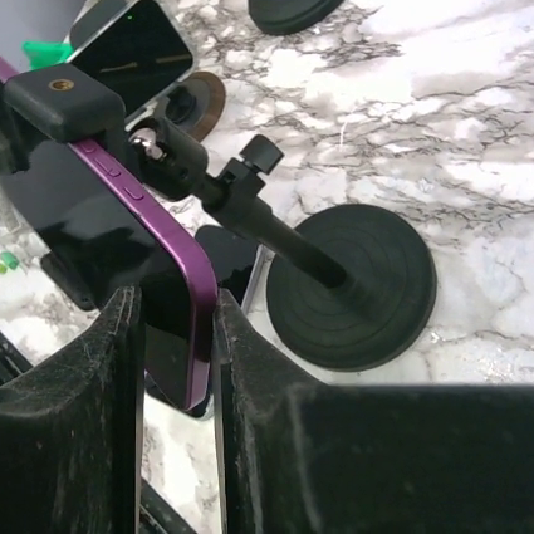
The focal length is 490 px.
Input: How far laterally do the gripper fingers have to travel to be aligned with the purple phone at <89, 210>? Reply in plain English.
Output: The TCP must translate sideways to align with the purple phone at <89, 210>, by 2.9 cm left.
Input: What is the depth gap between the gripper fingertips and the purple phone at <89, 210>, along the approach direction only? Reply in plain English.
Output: The approach depth from the fingertips to the purple phone at <89, 210> is about 2.8 cm.
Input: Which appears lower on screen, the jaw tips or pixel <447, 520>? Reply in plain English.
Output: In the image, pixel <447, 520> appears lower than the jaw tips.
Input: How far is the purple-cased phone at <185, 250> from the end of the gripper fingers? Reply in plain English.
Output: Right now, the purple-cased phone at <185, 250> is 2.8 cm from the gripper tips.
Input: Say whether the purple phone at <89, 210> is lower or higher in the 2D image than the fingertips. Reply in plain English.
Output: The purple phone at <89, 210> is higher in the 2D image.
